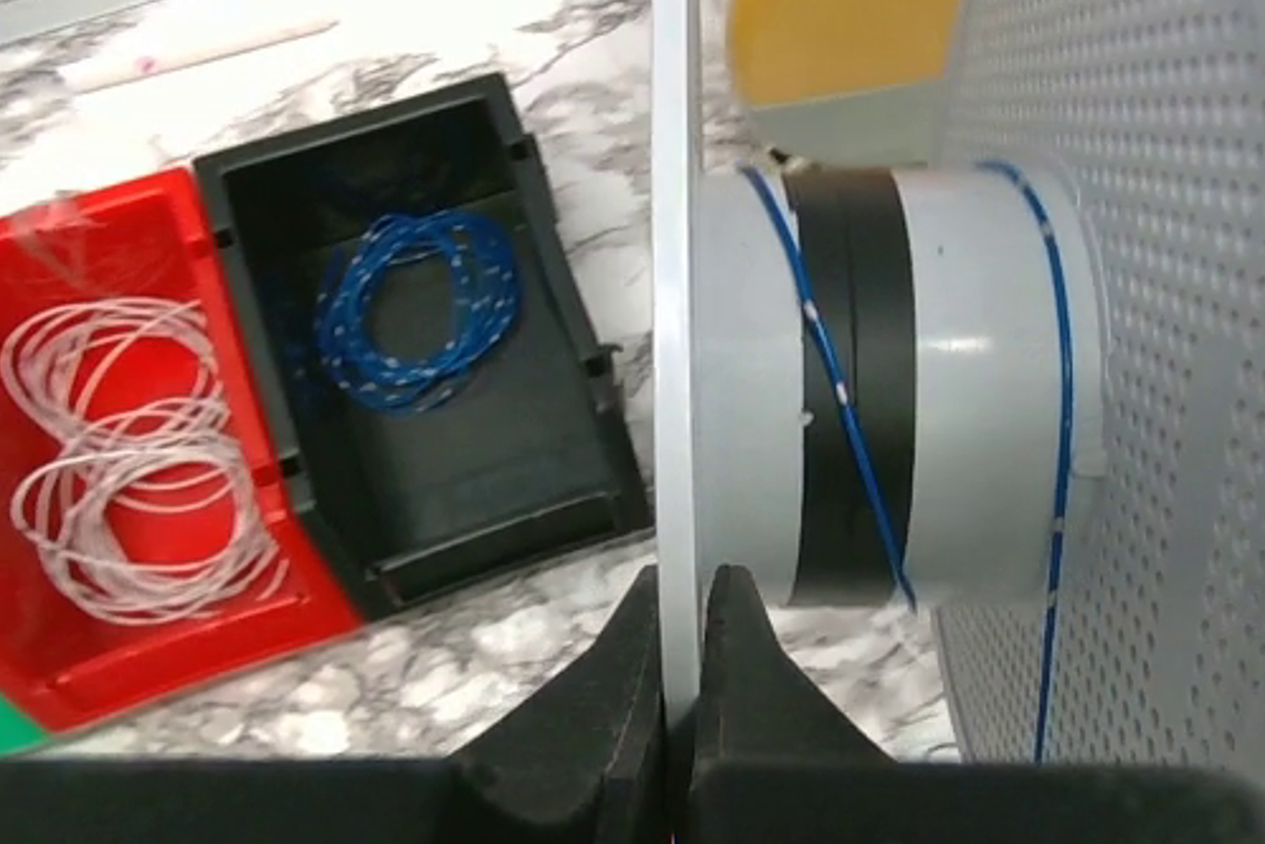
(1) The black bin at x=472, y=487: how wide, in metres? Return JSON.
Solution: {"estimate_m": 0.116}
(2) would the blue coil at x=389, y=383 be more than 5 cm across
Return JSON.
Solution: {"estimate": true}
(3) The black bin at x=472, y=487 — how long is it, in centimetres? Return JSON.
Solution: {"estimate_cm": 18.2}
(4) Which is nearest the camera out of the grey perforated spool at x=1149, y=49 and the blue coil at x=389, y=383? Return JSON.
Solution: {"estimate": "grey perforated spool"}
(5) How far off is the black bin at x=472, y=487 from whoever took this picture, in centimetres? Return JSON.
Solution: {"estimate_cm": 42.4}
